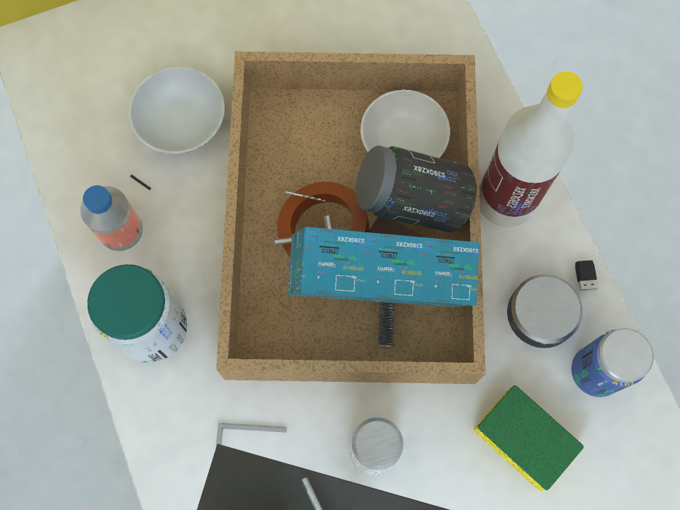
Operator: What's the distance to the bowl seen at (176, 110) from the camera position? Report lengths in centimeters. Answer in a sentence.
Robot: The estimated depth of the bowl seen at (176, 110) from the camera is 112.3cm.
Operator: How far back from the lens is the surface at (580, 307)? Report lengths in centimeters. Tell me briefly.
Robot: The camera depth at the surface at (580, 307) is 101.4cm.
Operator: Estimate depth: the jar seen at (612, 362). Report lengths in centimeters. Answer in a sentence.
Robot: Measured from the camera, the jar seen at (612, 362) is 91.3cm away.
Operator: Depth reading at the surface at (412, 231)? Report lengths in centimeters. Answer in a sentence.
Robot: The distance from the camera to the surface at (412, 231) is 103.3cm.
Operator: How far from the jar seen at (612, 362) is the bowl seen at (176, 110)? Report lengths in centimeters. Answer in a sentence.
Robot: The bowl seen at (176, 110) and the jar seen at (612, 362) are 62.7cm apart.
